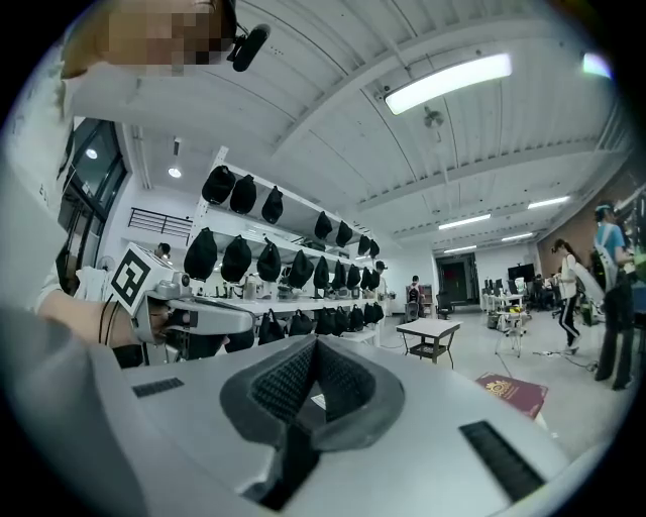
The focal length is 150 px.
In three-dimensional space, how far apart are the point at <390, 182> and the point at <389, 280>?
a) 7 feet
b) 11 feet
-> b
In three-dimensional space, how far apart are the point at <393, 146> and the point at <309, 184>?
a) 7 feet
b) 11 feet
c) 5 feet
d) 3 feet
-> c
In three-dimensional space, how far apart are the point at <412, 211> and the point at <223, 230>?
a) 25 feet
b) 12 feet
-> b
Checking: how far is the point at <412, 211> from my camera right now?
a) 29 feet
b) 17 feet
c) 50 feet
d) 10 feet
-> d
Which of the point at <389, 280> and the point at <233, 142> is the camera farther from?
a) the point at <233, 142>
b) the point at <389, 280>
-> b
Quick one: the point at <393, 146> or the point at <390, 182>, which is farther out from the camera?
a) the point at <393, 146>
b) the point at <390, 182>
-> b
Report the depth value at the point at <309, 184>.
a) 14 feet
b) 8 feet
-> b
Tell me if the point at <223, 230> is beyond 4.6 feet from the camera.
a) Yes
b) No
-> b
